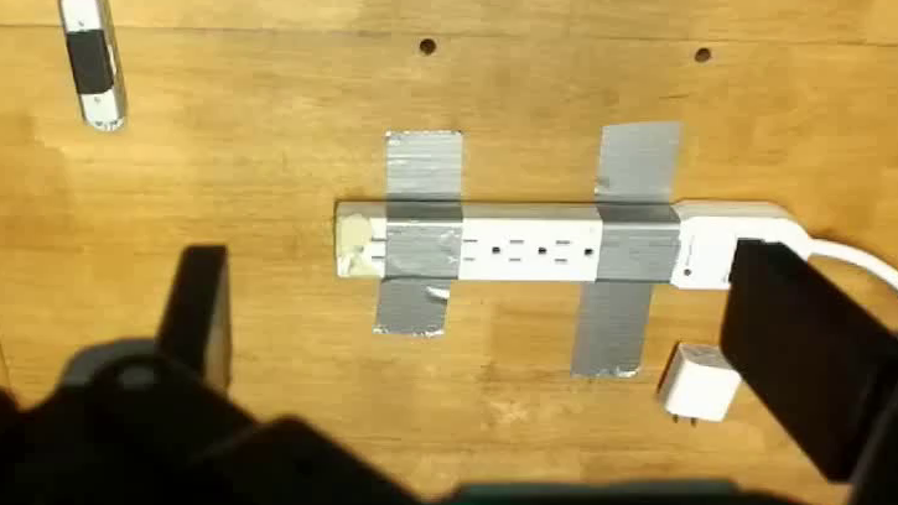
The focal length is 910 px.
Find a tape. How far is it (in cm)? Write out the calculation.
Location: (422, 150)
Edges: (387, 230), (461, 235)
Apparent size = √((461 - 387)² + (235 - 230)²) = 74 px
Real size ≈ 4.6 cm
Distance from the camera = focal length · real size / apparent size = 910 · 4.6 / 74 = 56.6 cm
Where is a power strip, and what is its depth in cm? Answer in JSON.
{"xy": [533, 243], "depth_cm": 56.7}
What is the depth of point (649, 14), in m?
0.523
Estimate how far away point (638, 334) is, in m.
0.622
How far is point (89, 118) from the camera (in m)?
0.552
